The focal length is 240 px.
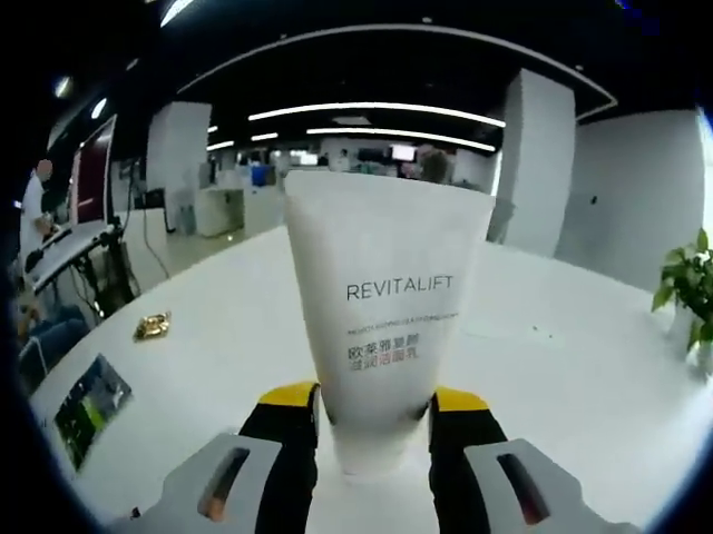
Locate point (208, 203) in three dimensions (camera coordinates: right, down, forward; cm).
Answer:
(-228.7, -107.3, 262.6)

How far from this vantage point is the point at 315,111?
372.1cm

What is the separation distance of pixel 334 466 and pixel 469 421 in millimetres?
127

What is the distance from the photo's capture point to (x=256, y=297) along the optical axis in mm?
339

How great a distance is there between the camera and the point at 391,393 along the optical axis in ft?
0.260

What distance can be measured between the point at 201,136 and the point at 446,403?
189.74 inches

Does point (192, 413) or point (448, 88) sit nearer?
point (192, 413)

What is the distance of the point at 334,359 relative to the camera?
2.85 inches

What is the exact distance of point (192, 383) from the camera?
0.574ft

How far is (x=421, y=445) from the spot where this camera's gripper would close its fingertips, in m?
0.093

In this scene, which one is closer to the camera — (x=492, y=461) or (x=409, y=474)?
(x=492, y=461)

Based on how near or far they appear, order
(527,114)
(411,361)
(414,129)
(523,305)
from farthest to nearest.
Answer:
(414,129), (527,114), (523,305), (411,361)

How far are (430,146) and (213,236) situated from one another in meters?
4.043

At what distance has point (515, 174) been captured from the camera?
6.598 ft

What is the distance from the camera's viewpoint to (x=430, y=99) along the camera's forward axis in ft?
10.587

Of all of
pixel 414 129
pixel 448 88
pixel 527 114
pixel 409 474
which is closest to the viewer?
pixel 409 474

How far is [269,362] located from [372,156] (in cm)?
467.7

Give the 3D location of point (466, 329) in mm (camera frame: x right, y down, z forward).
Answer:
(135, 72, 311)

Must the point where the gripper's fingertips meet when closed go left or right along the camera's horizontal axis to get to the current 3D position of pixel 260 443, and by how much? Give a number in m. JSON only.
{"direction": "left", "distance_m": 0.046}

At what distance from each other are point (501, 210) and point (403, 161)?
3.050m

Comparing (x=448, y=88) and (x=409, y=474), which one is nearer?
(x=409, y=474)

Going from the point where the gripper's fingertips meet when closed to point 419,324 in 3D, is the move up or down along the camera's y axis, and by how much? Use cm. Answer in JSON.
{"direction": "up", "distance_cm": 4.1}

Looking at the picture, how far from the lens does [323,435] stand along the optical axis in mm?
158

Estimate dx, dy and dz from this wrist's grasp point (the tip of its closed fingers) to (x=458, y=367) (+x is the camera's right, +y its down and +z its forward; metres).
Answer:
(0.088, 0.046, 0.116)

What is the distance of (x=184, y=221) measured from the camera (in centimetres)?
279.0

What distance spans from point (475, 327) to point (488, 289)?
0.155 metres

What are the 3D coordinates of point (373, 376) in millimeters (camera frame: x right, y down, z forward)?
(1, 33, 75)
